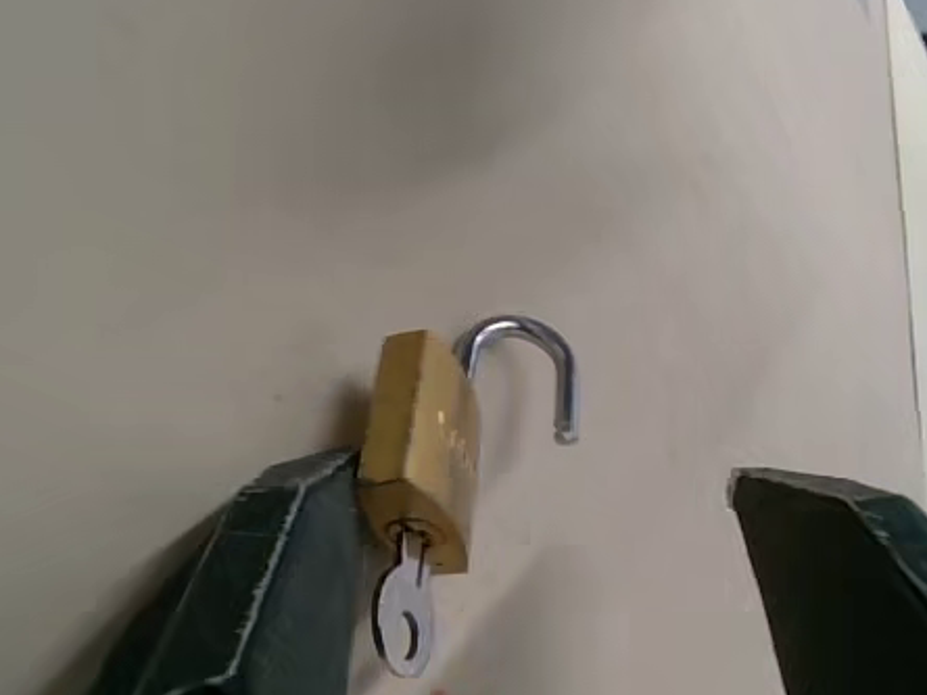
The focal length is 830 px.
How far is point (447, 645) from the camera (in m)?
0.117
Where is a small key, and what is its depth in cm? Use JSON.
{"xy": [401, 606], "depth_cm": 10.0}
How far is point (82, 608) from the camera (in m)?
0.081
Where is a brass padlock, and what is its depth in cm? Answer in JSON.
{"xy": [420, 449], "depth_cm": 9.9}
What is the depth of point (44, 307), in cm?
8.7
